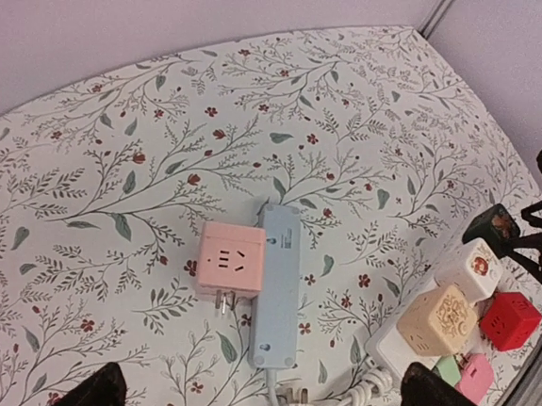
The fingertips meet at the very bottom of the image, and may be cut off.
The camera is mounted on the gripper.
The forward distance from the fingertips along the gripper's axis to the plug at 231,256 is 18 cm.
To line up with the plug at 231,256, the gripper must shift left.
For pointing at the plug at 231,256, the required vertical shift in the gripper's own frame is down.
